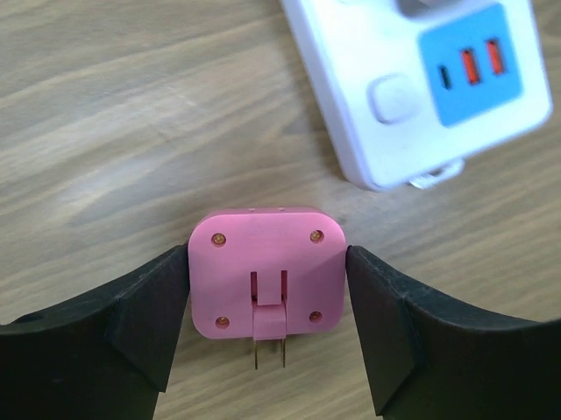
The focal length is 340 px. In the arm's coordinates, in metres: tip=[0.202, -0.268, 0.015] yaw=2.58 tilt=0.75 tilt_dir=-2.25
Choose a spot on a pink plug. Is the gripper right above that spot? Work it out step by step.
Pink plug: pixel (267, 266)
Going straight down, the gripper lands at: (269, 252)
Gap right in the image ≈ -0.002 m
Gap up in the image ≈ -0.002 m
Image right, in the arm's axes = (cos(yaw), sin(yaw)) = (cos(2.58), sin(2.58)) = (-0.846, 0.533)
Image up, in the arm's axes = (-sin(yaw), cos(yaw)) = (-0.533, -0.846)
Move = gap right * image right + gap up * image up = -0.002 * (-0.846, 0.533) + (-0.002) * (-0.533, -0.846) = (0.003, 0.001) m
Target = tip + move = (0.202, -0.268) + (0.003, 0.001) = (0.205, -0.267) m
Length of the move = sqrt(0.003^2 + 0.001^2) = 0.003 m
Lined up (within 0.02 m)? 0.003 < 0.02, so yes
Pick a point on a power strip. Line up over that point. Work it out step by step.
Power strip: pixel (425, 83)
Going straight down, the gripper lands at: (269, 252)
Gap right in the image ≈ 0.053 m
Gap up in the image ≈ 0.066 m
Image right, in the arm's axes = (cos(yaw), sin(yaw)) = (cos(2.58), sin(2.58)) = (-0.846, 0.533)
Image up, in the arm's axes = (-sin(yaw), cos(yaw)) = (-0.533, -0.846)
Move = gap right * image right + gap up * image up = 0.053 * (-0.846, 0.533) + 0.066 * (-0.533, -0.846) = (-0.080, -0.028) m
Target = tip + move = (0.202, -0.268) + (-0.080, -0.028) = (0.122, -0.296) m
Length of the move = sqrt((-0.080)^2 + (-0.028)^2) = 0.085 m
Lined up before moving (within 0.02 m)? 0.085 >= 0.02, so no
